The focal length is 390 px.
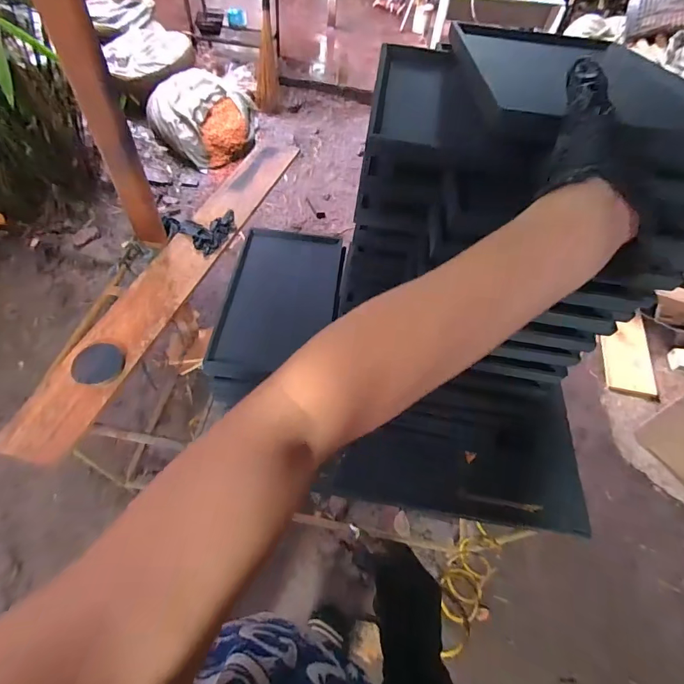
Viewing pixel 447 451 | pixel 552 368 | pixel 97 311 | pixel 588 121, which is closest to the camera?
pixel 588 121

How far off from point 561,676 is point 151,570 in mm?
1755

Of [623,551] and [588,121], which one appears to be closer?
[588,121]

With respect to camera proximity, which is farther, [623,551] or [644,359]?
[644,359]

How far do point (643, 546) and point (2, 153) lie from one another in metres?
3.52

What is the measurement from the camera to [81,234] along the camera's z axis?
232.1 centimetres

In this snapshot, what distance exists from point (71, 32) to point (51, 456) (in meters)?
0.83

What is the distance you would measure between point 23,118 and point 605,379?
3208mm

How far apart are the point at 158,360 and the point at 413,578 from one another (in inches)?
67.60

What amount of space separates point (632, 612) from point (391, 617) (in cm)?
158.2

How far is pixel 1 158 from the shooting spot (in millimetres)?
2062

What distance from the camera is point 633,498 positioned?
1.64 m

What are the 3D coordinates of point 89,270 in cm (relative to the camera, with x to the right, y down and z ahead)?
(-145.7, -41.9, 221.5)

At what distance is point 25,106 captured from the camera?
1.91 m

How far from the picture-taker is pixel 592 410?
1.88 metres

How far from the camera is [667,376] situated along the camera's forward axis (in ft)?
6.24

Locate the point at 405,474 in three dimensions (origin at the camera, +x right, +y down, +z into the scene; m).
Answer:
(0.132, 0.277, 0.858)

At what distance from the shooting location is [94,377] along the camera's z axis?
919 mm

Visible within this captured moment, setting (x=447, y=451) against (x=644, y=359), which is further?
(x=644, y=359)

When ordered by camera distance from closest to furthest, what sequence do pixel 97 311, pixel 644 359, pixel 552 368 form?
pixel 552 368 < pixel 97 311 < pixel 644 359

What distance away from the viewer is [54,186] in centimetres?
226.1

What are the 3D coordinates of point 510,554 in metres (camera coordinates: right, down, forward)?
(0.609, 0.763, 1.495)

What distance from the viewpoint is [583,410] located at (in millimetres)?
1913
